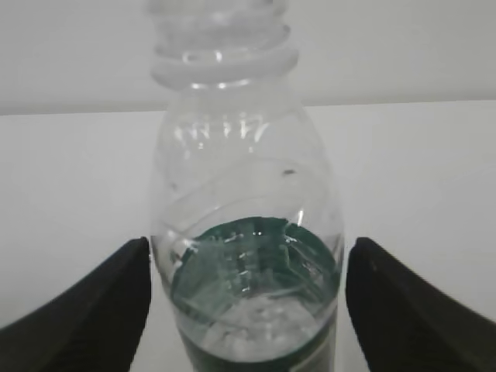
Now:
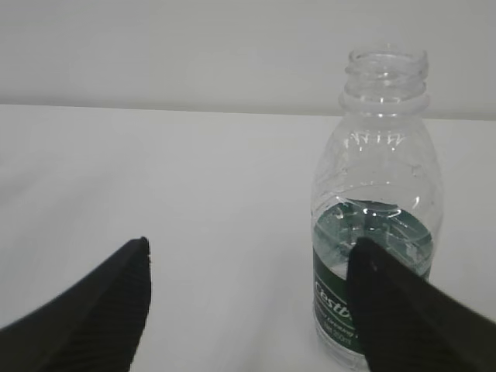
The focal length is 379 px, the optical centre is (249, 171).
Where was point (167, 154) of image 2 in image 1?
[36, 167]
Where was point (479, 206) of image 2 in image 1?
[407, 201]
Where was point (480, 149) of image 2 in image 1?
[403, 133]
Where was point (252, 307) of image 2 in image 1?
out of view
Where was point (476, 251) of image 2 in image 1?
[408, 259]
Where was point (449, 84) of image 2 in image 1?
[365, 64]
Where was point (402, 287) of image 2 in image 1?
on the gripper
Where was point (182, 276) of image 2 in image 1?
hidden
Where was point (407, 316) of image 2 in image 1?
on the gripper
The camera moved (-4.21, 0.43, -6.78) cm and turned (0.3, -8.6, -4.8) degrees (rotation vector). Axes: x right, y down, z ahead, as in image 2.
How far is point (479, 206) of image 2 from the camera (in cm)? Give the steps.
In image 1: (407, 201)
Lens distortion: small
Without the rotation = (407, 201) rotated by (-0.3, 8.6, 4.8) degrees = (475, 222)
Disparity in y = 222 - 206 = 16 px
Pixels from centre = 222 - 171 = 51 px
Depth = (focal length * move down - pixels from centre * move ahead) / disparity = (379 * 0.43 - 51 * (-6.78)) / 16 = (162.97 - (-345.78)) / 16 = 508.75 / 16 = 31.8 cm
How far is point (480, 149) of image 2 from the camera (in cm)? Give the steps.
In image 1: (403, 133)
Lens distortion: small
Without the rotation = (403, 133) rotated by (-0.3, 8.6, 4.8) degrees = (477, 149)
Disparity in x = 477 - 480 = -3 px, too small to triangulate
Estimated depth: about 38.2 cm
